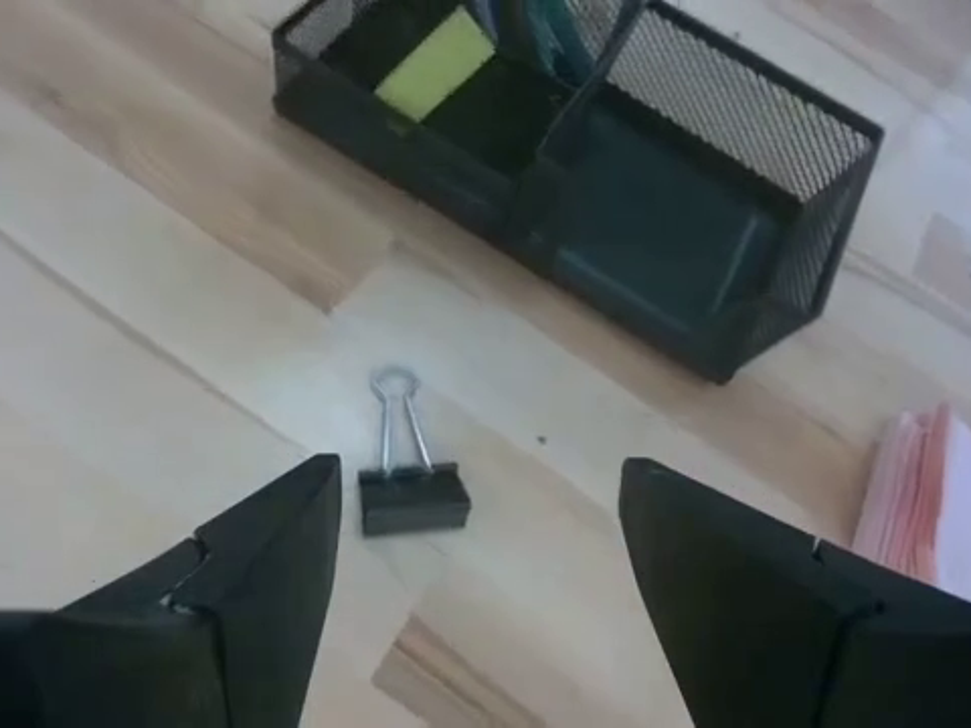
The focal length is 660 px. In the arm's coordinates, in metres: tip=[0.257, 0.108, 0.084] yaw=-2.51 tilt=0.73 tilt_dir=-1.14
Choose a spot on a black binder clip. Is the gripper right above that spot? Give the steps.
Black binder clip: at (415, 488)
Spot straight below the gripper: (395, 542)
Gap right in the picture ≈ 0.005 m
Gap up in the picture ≈ 0.016 m
Picture right, in the arm's axes = (cos(yaw), sin(yaw)) = (cos(-2.51), sin(-2.51)) = (-0.807, -0.590)
Picture up, in the arm's axes = (-sin(yaw), cos(yaw)) = (0.590, -0.807)
Move = gap right × picture right + gap up × picture up = 0.005 × (-0.807, -0.590) + 0.016 × (0.590, -0.807) = (0.005, -0.016) m
Goal = tip + move = (0.257, 0.108) + (0.005, -0.016) = (0.262, 0.092) m
Length of the move = √(0.005² + (-0.016)²) = 0.017 m
Lined up (within 0.02 m)? 0.017 < 0.02, so yes
